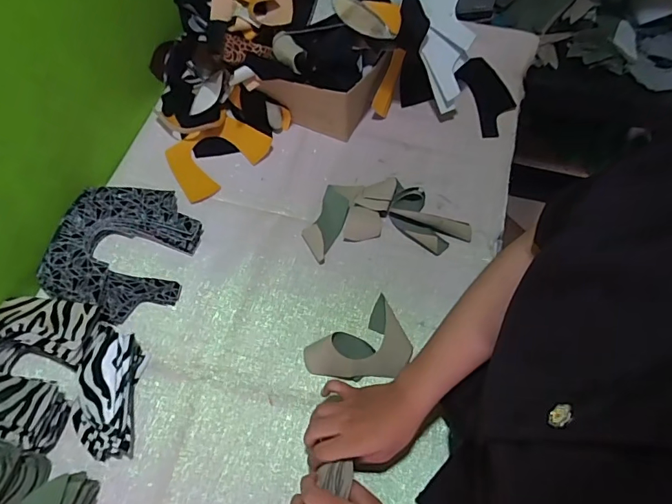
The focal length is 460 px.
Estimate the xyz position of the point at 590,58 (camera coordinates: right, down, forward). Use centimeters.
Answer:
(56.9, -43.3, 103.3)

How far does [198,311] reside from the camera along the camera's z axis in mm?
624

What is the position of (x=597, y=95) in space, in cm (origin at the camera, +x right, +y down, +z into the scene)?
(58.1, -34.8, 102.6)

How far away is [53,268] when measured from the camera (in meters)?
0.62

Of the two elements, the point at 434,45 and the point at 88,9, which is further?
the point at 434,45

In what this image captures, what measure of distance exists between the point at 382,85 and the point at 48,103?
18.77 inches

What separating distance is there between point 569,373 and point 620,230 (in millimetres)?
87

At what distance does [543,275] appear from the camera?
0.974ft

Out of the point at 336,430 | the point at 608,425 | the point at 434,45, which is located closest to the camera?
the point at 608,425

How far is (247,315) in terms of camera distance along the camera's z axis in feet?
2.05

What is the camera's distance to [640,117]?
40.34 inches

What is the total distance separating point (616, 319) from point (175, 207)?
58.6cm

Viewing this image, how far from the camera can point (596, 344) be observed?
0.836ft

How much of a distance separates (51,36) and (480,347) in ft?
2.10

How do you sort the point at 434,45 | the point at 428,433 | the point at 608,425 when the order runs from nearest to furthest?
1. the point at 608,425
2. the point at 428,433
3. the point at 434,45

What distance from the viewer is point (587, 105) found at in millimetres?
1036

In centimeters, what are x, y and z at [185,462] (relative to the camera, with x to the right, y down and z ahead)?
(-17.5, 24.6, 53.9)

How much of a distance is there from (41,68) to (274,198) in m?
0.34

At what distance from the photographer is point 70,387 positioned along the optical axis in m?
0.58

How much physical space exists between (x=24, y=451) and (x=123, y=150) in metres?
0.46

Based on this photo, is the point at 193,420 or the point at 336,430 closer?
the point at 336,430

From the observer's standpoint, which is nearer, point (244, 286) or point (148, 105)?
point (244, 286)

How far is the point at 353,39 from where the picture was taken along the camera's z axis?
0.66m
